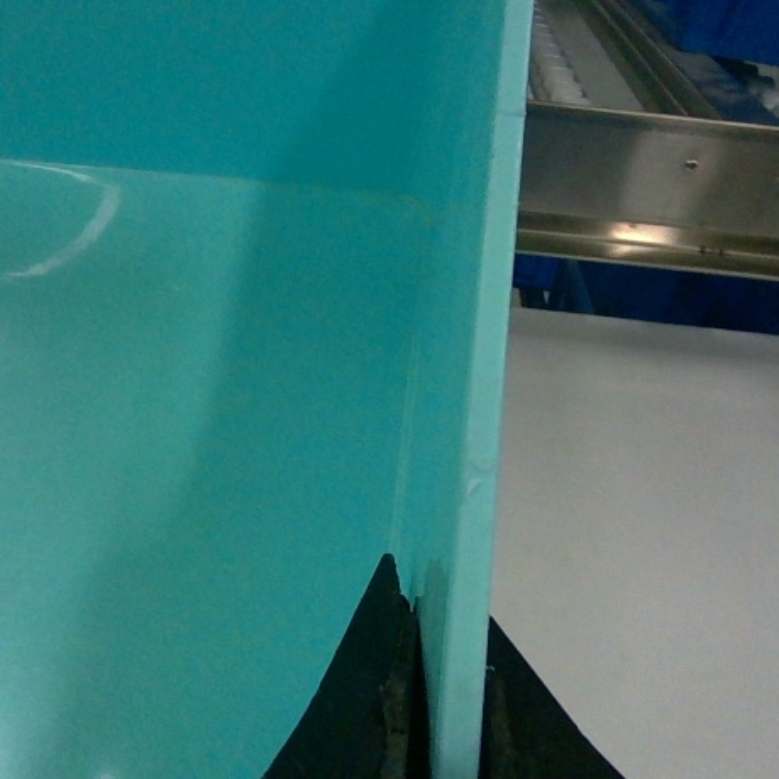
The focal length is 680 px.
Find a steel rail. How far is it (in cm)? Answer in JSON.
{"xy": [698, 187], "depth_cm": 46.2}
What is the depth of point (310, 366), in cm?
18.6
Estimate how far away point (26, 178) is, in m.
0.20
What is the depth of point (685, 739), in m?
0.37
